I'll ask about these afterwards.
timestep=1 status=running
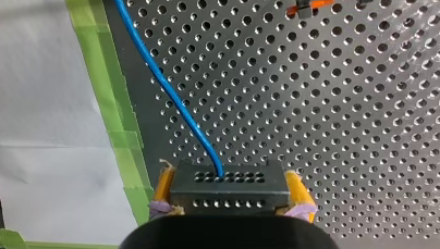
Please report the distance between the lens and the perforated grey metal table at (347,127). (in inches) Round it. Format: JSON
{"result_in": 14}
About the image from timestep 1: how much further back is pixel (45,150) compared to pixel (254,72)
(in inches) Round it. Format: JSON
{"result_in": 5}
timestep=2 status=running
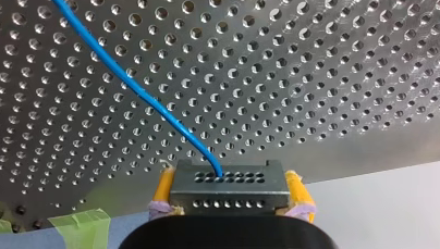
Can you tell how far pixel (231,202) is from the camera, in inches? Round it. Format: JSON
{"result_in": 4}
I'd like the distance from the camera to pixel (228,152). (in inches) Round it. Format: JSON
{"result_in": 13}
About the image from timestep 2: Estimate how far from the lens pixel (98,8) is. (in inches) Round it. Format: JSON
{"result_in": 9}
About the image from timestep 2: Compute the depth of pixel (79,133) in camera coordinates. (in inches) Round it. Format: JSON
{"result_in": 12}
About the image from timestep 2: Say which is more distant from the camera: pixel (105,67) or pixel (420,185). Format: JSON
{"result": "pixel (420,185)"}
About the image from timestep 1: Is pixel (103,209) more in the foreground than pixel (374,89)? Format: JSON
{"result": false}
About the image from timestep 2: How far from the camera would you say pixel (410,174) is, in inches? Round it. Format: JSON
{"result_in": 18}
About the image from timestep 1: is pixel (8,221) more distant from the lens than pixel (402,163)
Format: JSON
{"result": true}
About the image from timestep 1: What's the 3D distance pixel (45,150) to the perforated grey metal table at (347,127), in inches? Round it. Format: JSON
{"result_in": 16}
